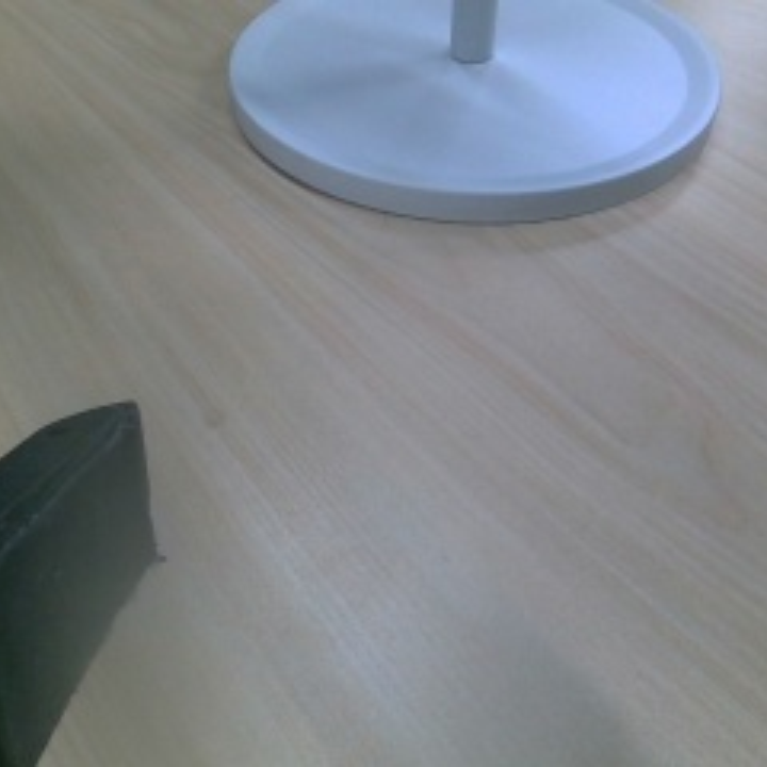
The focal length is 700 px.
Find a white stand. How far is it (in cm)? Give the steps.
Position in the image: (458, 126)
Opposite edges: (238, 111), (714, 111)
Size in the image = 714 - 238 = 476 px
Physical size ≈ 18.6 cm
Depth = focal length · physical size / size in the image = 700 · 18.6 / 476 = 27.4 cm
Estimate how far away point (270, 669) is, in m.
0.146
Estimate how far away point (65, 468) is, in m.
0.074
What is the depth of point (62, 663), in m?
0.071
